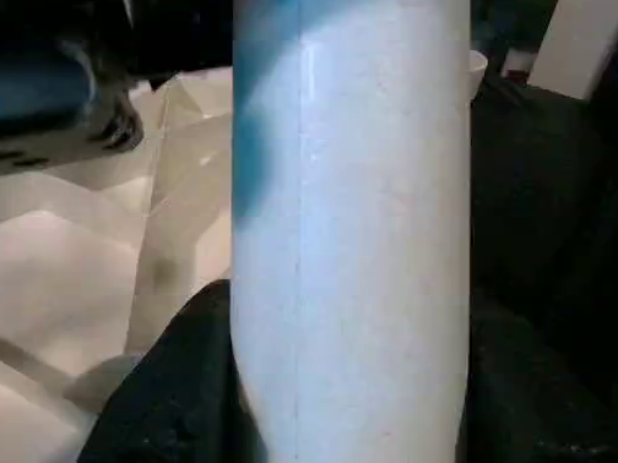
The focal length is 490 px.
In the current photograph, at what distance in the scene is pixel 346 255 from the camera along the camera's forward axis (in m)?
0.072

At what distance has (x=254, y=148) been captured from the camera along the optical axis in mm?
81

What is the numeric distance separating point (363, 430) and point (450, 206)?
3.7 cm

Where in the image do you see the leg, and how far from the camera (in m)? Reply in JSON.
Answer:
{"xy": [347, 256], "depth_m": 0.072}

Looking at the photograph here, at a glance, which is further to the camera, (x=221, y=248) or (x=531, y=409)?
(x=221, y=248)

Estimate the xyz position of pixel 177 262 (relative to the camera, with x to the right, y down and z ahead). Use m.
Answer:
(-0.076, 0.018, 0.276)

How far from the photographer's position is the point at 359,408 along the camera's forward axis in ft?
0.233

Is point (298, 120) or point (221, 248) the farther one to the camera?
point (221, 248)

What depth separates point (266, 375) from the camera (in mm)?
76

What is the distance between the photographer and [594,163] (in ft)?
1.485

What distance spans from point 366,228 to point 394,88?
0.022 m

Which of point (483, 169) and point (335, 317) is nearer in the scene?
point (335, 317)

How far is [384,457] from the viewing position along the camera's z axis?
0.071 meters

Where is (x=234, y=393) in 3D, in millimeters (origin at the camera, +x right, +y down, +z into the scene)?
(-13, 28, 81)

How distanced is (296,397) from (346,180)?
0.112 feet

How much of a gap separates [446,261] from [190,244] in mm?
233

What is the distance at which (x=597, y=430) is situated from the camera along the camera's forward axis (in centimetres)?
6.1

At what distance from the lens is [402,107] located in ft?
0.245
